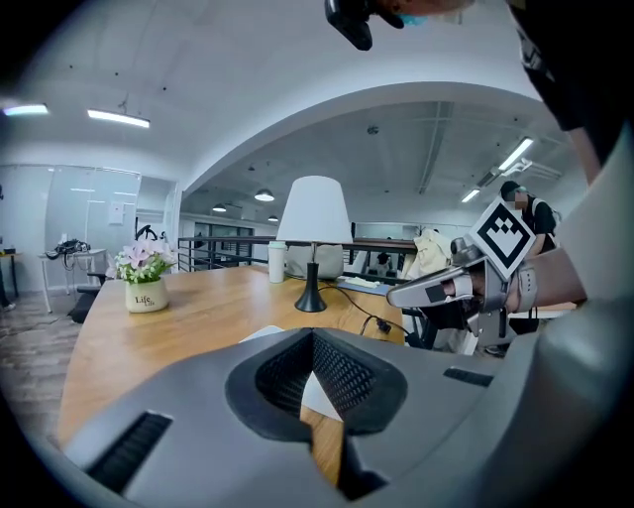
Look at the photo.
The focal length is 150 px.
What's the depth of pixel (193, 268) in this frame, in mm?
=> Close to 2806 millimetres.
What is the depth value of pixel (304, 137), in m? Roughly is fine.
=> Roughly 2.65 metres.
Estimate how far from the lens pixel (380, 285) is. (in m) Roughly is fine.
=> About 0.68 metres from the camera.
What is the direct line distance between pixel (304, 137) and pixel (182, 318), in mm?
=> They're about 3525 millimetres apart.
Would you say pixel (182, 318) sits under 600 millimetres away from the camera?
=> Yes.
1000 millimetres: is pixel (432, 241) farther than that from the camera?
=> No.
